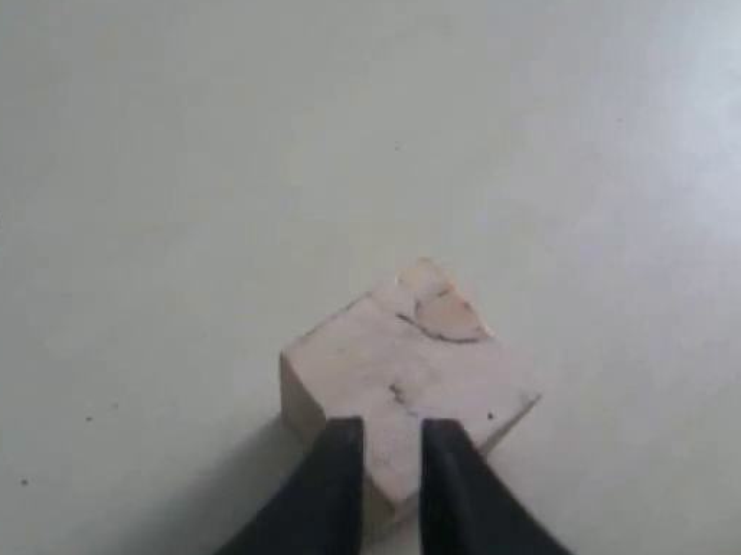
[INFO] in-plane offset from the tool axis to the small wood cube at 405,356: 0.001 meters to the right, then 0.012 meters up
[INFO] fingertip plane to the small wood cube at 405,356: 0.019 meters
